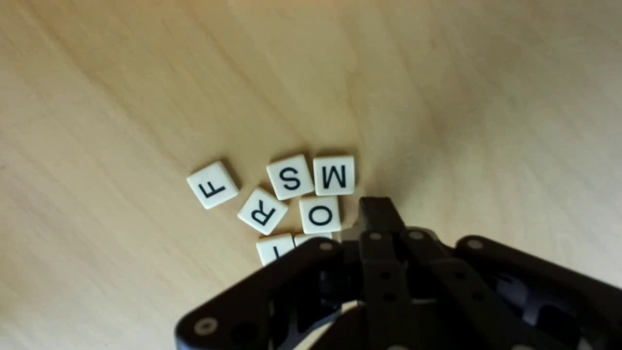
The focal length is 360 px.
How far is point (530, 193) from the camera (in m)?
0.167
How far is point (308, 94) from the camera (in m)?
0.157
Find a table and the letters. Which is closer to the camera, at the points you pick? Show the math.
Table: pixel (97, 271), depth ≈ 19.2 cm
Letters: pixel (263, 211), depth ≈ 17.1 cm
Compare the depths: 17.1 < 19.2
Answer: letters
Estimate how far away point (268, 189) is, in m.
0.172
